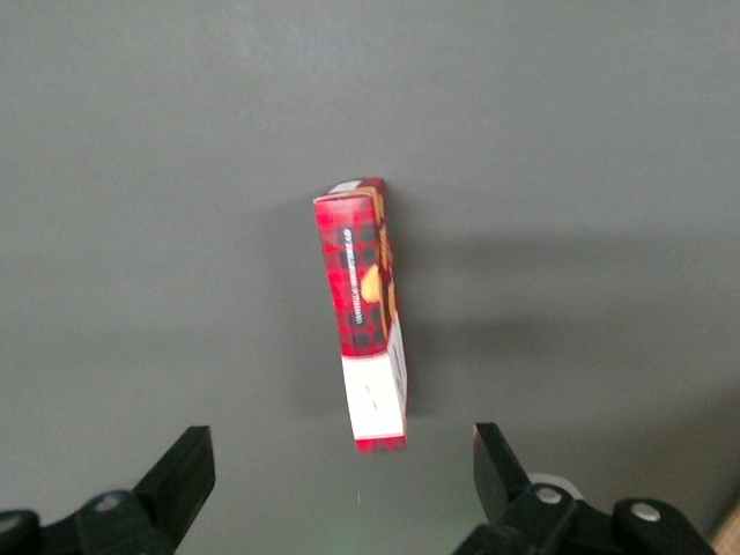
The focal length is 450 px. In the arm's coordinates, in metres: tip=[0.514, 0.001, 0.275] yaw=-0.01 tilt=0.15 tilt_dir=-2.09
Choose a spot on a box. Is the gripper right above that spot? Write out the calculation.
Box: at (368, 311)
Going straight down, the gripper lands at: (371, 291)
Error right in the picture ≈ -0.003 m
Error up in the picture ≈ -0.015 m
Picture right, in the arm's axes = (cos(yaw), sin(yaw)) = (cos(-0.01), sin(-0.01)) = (1.000, -0.010)
Picture up, in the arm's axes = (-sin(yaw), cos(yaw)) = (0.010, 1.000)
Move = error right × picture right + error up × picture up = -0.003 × (1.000, -0.010) + (-0.015) × (0.010, 1.000) = (-0.003, -0.015) m
Goal = tip + move = (0.514, 0.001) + (-0.003, -0.015) = (0.511, -0.014) m
Length of the move = √((-0.003)² + (-0.015)²) = 0.015 m
Lined up (within 0.02 m)? 0.015 < 0.02, so yes
